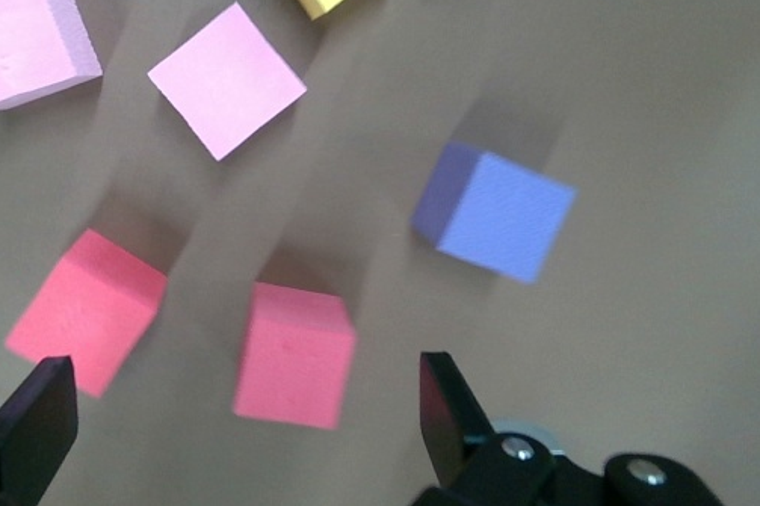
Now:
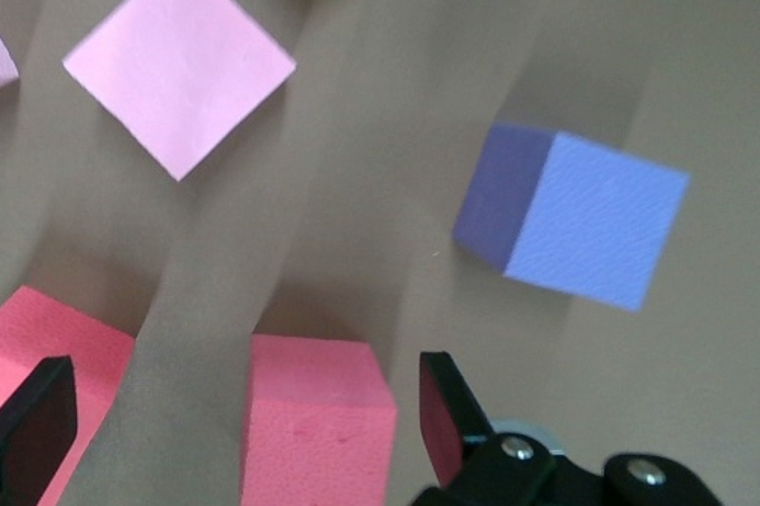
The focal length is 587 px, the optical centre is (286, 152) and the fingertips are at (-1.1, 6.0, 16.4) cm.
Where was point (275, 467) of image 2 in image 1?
[265, 369]
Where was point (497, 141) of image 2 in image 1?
[447, 155]
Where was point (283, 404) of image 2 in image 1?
[275, 325]
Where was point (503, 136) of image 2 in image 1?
[451, 152]
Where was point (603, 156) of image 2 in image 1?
[515, 171]
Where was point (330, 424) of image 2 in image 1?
[307, 343]
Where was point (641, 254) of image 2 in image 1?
[536, 243]
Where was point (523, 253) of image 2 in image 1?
[452, 234]
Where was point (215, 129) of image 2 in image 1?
[246, 128]
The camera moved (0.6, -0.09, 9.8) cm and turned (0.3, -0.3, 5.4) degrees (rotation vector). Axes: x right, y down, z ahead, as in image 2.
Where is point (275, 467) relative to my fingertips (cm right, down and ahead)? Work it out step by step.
Same point in image 1: (265, 369)
Lens distortion: small
With the camera's turn undone = (265, 369) rotated by (-0.3, 0.3, -5.4) degrees = (289, 373)
Disparity in y = 373 - 467 = -94 px
Pixels from centre = 373 - 152 = 221 px
Depth = (focal length * move down - pixels from centre * move ahead) / disparity = (587 * (-0.09) - 221 * 9.8) / (-94) = (-52.83 - 2165.8) / (-94) = -2218.63 / (-94) = 23.6 cm
Right of the camera = (x - centre x) * depth / focal length = (275 - 286) * 23.6 / 587 = -0.4 cm
Down from the camera = (y - centre y) * depth / focal length = (467 - 152) * 23.6 / 587 = 12.7 cm
From the fingertips = (right, down, depth) - fingertips = (-0.4, 12.7, 23.6) - (-1.1, 6.0, 16.4) = (0.7, 6.7, 7.2) cm
Between the fingers? no
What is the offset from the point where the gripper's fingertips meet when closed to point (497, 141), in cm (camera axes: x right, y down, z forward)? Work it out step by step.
Same point in image 1: (447, 155)
Lens distortion: small
With the camera's turn undone = (447, 155) rotated by (-0.3, 0.3, -5.4) degrees = (450, 143)
Disparity in x = 450 - 497 = -47 px
Pixels from centre = 450 - 286 = 164 px
Depth = (focal length * move right - pixels from centre * move ahead) / disparity = (587 * 0.6 - 164 * 9.8) / (-47) = (352.2 - 1607.2) / (-47) = -1255 / (-47) = 26.7 cm
Right of the camera = (x - centre x) * depth / focal length = (497 - 286) * 26.7 / 587 = 9.6 cm
Down from the camera = (y - centre y) * depth / focal length = (141 - 152) * 26.7 / 587 = -0.5 cm
From the fingertips = (right, down, depth) - fingertips = (9.6, -0.5, 26.7) - (-1.1, 6.0, 16.4) = (10.7, -6.5, 10.3) cm
Between the fingers? no
